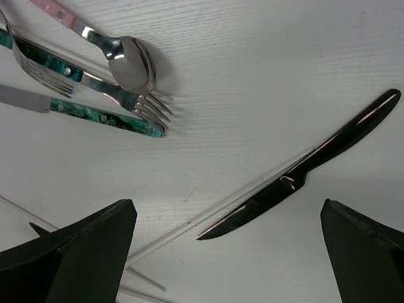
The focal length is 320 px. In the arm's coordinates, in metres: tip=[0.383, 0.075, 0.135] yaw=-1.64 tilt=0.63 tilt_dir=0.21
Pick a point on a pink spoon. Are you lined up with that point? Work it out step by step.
Pink spoon: pixel (129, 61)
Where the gripper would land if lowered vertically: (258, 149)
Error right in the picture ≈ -0.102 m
Error up in the picture ≈ 0.075 m
Picture right, in the arm's axes = (cos(yaw), sin(yaw)) = (cos(-1.64), sin(-1.64)) = (-0.069, -0.998)
Picture up, in the arm's axes = (-sin(yaw), cos(yaw)) = (0.998, -0.069)
Move = error right × picture right + error up × picture up = -0.102 × (-0.069, -0.998) + 0.075 × (0.998, -0.069) = (0.082, 0.097) m
Target = tip + move = (0.383, 0.075) + (0.082, 0.097) = (0.465, 0.172) m
Distance to move = √(0.082² + 0.097²) = 0.127 m
Lined up (within 0.02 m)? 0.127 ≥ 0.02, so no
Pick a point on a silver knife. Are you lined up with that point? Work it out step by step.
Silver knife: pixel (14, 96)
Where the gripper would land if lowered vertically: (258, 149)
Error right in the picture ≈ -0.244 m
Error up in the picture ≈ 0.046 m
Picture right, in the arm's axes = (cos(yaw), sin(yaw)) = (cos(-1.64), sin(-1.64)) = (-0.069, -0.998)
Picture up, in the arm's axes = (-sin(yaw), cos(yaw)) = (0.998, -0.069)
Move = error right × picture right + error up × picture up = -0.244 × (-0.069, -0.998) + 0.046 × (0.998, -0.069) = (0.063, 0.240) m
Target = tip + move = (0.383, 0.075) + (0.063, 0.240) = (0.446, 0.315) m
Distance to move = √(0.063² + 0.240²) = 0.248 m
Lined up (within 0.02 m)? 0.248 ≥ 0.02, so no
